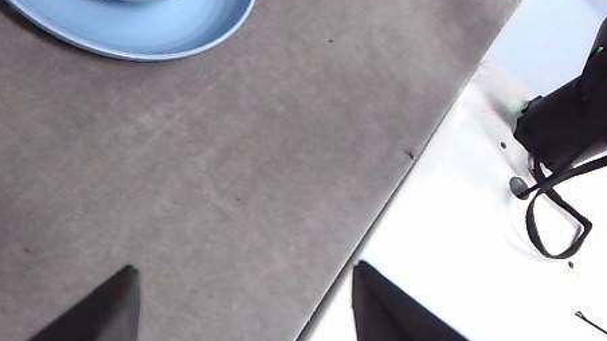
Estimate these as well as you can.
Would the gripper still be short of the blue plate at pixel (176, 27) after advancing 580 mm in the direction it points? No.
Could you tell me how far to the left or right the blue plate is from the fingers (mm)? Tell me briefly. From here, 50 mm left.
